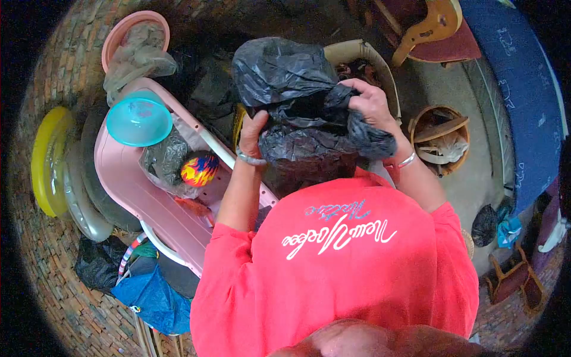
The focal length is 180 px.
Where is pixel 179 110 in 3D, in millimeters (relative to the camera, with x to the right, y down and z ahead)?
(-449, -283, 581)

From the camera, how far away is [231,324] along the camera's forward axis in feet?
0.50

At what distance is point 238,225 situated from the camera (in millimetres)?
347

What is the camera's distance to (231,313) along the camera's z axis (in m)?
0.16

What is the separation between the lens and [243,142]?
12.79 inches

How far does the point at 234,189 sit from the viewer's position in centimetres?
34.7

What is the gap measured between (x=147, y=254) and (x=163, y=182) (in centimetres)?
52.9

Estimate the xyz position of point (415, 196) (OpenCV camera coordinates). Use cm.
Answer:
(20.6, 2.5, 25.9)

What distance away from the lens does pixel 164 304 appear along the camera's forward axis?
0.82 meters

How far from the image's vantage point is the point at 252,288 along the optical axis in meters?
0.19

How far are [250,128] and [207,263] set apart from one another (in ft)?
0.78

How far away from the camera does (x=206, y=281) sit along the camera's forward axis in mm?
215

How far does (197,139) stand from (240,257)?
0.74 m

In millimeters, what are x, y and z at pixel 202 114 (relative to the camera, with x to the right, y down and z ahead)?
(-468, -350, 821)

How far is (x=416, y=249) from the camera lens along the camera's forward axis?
0.18 m
